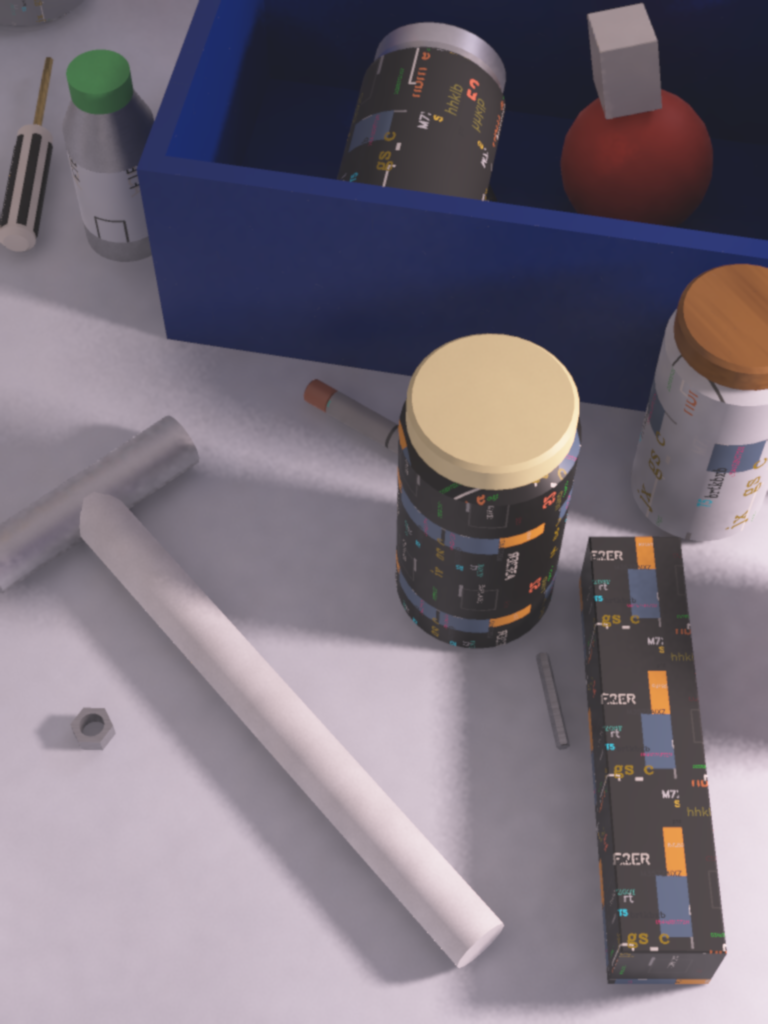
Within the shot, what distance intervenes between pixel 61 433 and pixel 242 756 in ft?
0.64

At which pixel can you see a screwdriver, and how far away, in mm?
(28, 177), 836 mm

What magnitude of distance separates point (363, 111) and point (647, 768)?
1.127 feet

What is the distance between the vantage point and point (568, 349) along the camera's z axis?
2.469 feet

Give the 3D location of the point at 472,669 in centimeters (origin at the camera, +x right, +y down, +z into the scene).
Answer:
(3.9, 7.0, 70.7)

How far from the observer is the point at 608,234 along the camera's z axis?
2.244 feet

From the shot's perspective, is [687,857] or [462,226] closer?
[687,857]

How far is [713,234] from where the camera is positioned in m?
0.68

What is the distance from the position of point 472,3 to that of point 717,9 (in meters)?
0.12

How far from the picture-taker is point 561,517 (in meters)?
0.64

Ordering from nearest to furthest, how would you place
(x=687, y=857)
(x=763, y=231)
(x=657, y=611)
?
(x=687, y=857) → (x=657, y=611) → (x=763, y=231)

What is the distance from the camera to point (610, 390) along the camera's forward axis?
773mm

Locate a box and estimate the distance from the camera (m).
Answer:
(648, 766), 0.637 m

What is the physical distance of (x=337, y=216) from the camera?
0.70 metres

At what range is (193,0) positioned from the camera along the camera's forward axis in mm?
940

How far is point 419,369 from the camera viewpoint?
0.62 meters

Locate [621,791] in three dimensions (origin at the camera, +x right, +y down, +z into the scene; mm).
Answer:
(94, 111, 631)

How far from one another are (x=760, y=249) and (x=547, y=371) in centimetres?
13.0

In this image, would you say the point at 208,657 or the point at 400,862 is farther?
the point at 208,657
